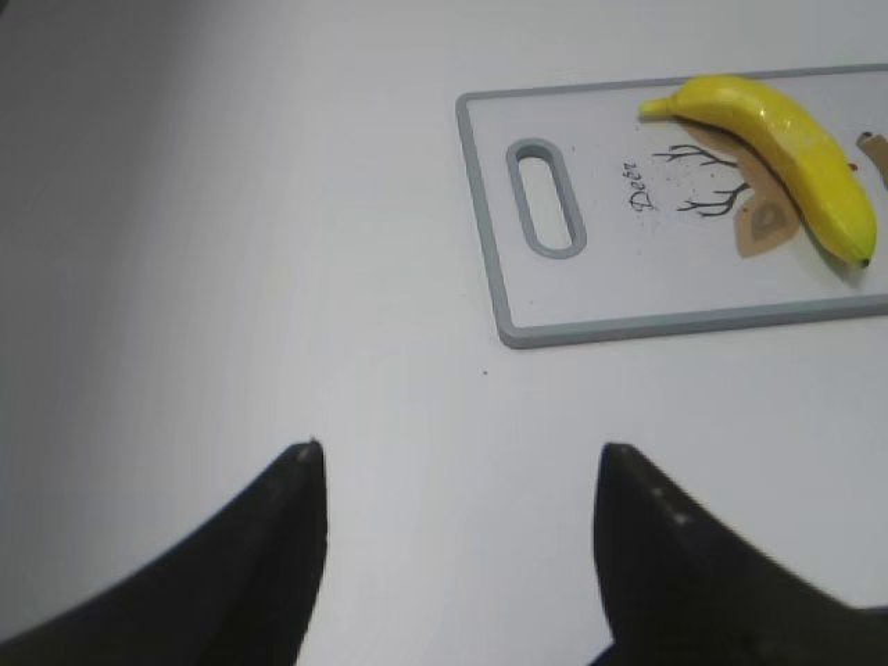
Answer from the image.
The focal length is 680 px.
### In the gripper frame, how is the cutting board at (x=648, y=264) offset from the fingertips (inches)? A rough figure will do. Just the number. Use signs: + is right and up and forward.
(5, -2, 12)

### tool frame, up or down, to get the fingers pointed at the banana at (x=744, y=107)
up

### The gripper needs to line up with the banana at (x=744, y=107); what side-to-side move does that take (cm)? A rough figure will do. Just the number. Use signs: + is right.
20

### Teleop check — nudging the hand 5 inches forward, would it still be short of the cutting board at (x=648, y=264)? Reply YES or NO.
YES

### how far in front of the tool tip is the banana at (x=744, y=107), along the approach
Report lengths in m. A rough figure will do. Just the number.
0.39

